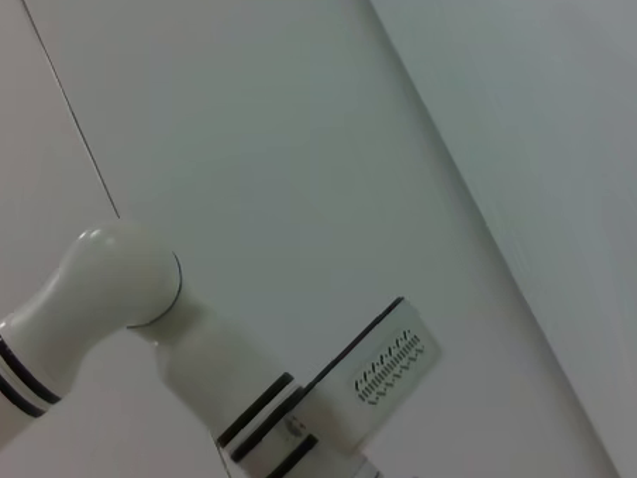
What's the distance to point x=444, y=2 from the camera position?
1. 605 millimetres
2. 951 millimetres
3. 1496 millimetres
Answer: 2
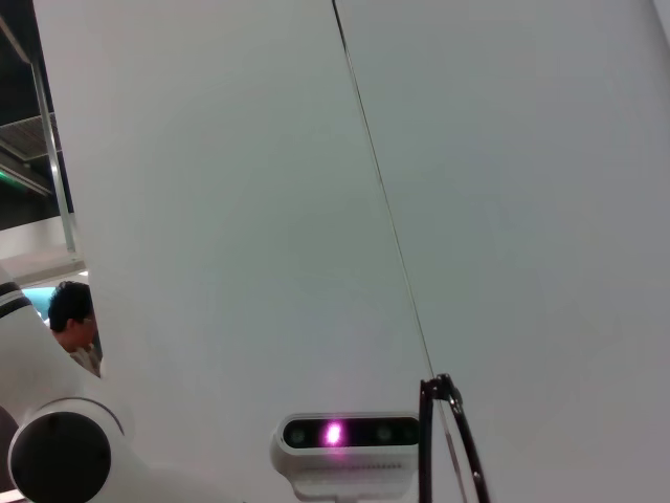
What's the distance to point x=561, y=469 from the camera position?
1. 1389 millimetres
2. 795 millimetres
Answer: 2
